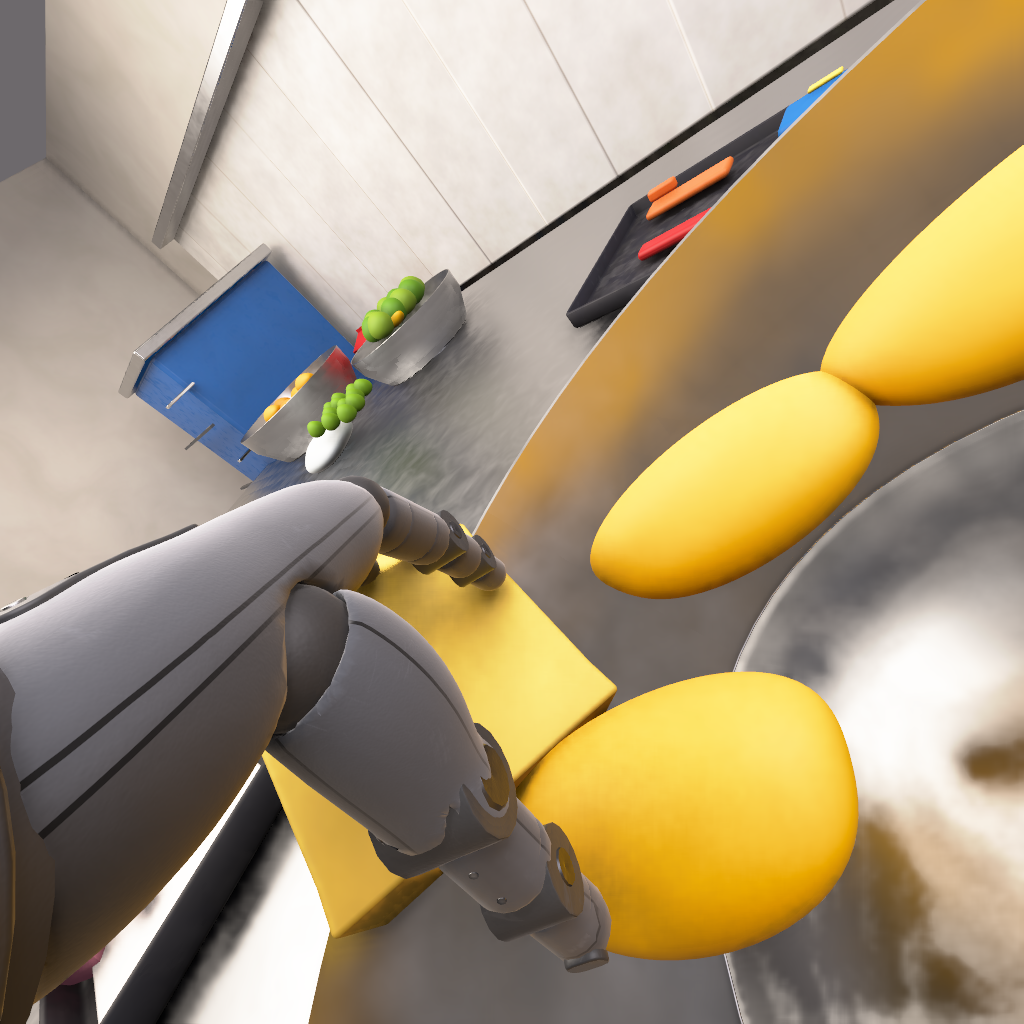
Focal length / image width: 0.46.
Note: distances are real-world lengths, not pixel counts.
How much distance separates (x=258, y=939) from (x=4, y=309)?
3.55m

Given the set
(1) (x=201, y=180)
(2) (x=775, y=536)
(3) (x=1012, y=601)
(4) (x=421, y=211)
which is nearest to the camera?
(2) (x=775, y=536)

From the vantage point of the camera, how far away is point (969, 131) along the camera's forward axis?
0.23 metres

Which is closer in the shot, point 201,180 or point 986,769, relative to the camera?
point 986,769

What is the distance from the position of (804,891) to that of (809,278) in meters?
0.30

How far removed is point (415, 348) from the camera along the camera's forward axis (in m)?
1.52

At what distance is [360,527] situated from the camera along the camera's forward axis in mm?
110

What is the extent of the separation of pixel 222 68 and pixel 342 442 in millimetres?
1386

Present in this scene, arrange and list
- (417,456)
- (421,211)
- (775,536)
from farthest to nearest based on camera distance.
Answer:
(421,211) → (417,456) → (775,536)

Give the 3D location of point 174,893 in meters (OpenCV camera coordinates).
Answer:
(-0.386, 0.436, 0.569)

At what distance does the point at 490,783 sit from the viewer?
9.9 cm

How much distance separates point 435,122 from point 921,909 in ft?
6.78

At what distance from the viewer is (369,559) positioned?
0.370ft

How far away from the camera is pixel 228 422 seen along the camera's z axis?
2206mm

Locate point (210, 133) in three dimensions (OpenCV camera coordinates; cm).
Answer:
(-120.7, -151.5, 199.4)

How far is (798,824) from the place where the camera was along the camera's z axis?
112 millimetres

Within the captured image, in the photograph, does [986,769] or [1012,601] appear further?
[1012,601]

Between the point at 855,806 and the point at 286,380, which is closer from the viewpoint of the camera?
the point at 855,806

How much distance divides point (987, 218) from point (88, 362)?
3.78 metres

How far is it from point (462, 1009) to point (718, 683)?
0.19 metres

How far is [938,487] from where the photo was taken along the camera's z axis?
0.29 meters

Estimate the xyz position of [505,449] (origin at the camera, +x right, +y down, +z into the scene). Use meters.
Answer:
(-0.011, -0.103, 0.819)

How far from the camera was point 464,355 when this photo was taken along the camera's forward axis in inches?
53.69
